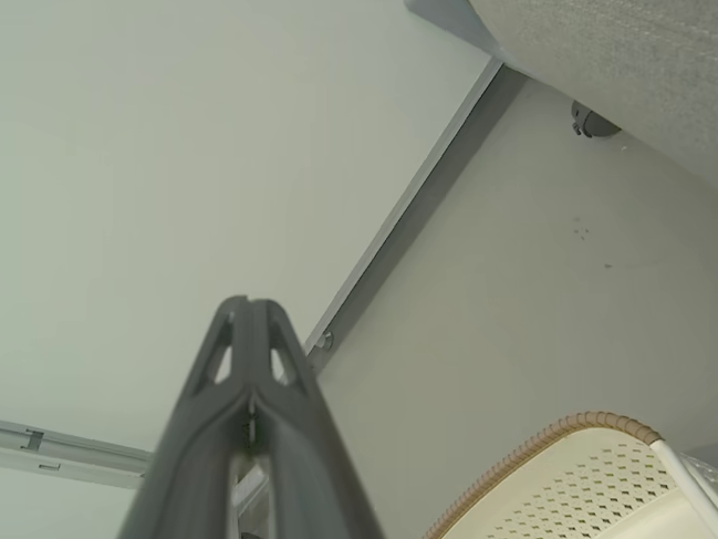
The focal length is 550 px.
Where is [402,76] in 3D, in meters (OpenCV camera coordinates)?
(0.056, -0.264, 0.774)

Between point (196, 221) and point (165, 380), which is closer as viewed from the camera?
point (196, 221)

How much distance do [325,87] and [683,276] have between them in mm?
460

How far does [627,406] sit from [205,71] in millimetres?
608

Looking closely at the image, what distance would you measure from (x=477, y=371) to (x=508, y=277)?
12.7 cm

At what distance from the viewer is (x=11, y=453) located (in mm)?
859

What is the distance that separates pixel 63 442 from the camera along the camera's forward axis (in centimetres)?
97.8

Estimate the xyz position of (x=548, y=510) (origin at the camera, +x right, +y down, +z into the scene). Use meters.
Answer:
(0.159, 0.209, 0.511)

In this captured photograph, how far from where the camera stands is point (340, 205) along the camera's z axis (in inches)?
33.86

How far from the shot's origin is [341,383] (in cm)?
100.6

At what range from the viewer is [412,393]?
2.763ft

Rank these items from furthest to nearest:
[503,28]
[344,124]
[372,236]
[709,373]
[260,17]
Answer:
[372,236], [344,124], [260,17], [709,373], [503,28]

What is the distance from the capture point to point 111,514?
0.89 m

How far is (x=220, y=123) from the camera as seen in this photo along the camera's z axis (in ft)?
2.41

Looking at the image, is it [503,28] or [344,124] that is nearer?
[503,28]

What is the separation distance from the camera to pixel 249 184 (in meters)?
0.80

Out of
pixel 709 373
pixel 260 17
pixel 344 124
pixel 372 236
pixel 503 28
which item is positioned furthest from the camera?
pixel 372 236

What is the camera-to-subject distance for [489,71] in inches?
31.73

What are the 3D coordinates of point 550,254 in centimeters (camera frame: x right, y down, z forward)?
(22.2, -1.8, 71.3)

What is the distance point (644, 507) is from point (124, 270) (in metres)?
0.71

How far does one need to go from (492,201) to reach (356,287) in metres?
0.33

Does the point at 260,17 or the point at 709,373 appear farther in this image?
the point at 260,17

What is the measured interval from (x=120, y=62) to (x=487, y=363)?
24.06 inches
